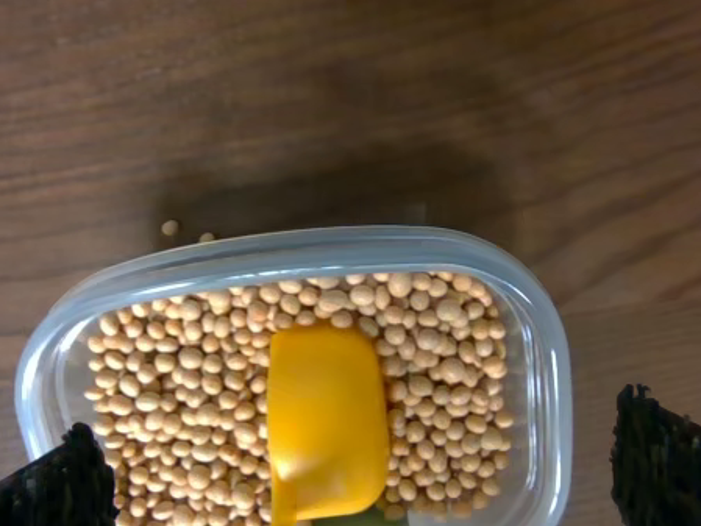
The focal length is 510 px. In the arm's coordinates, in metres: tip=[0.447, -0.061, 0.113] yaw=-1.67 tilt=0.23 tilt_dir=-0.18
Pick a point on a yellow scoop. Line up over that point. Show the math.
Yellow scoop: pixel (327, 422)
Going straight down, the gripper lands at: (339, 346)
Error right in the image: about -0.003 m
Error up in the image: about -0.021 m
Image right, in the arm's axes = (cos(yaw), sin(yaw)) = (cos(-1.67), sin(-1.67)) = (-0.099, -0.995)
Image up, in the arm's axes = (-sin(yaw), cos(yaw)) = (0.995, -0.099)
Move = error right * image right + error up * image up = -0.003 * (-0.099, -0.995) + (-0.021) * (0.995, -0.099) = (-0.021, 0.005) m
Goal = tip + move = (0.447, -0.061) + (-0.021, 0.005) = (0.426, -0.056) m
Length of the move = sqrt((-0.021)^2 + 0.005^2) = 0.022 m
Lined up before the move (within 0.02 m)? 0.022 >= 0.02, so no
